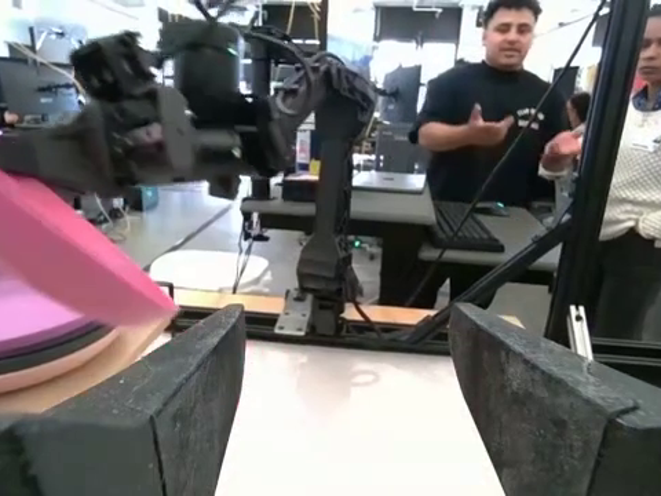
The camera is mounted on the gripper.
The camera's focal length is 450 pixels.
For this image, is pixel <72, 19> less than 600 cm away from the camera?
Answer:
Yep.
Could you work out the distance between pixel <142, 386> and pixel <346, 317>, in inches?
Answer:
The distance is about 28.4 in.
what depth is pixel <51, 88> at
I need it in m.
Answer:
It's 3.791 m away.
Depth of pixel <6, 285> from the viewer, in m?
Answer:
It's 0.424 m away.
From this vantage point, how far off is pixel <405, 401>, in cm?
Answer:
That's 59.5 cm.
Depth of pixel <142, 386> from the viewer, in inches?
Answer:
Somewhere near 2.6 in.
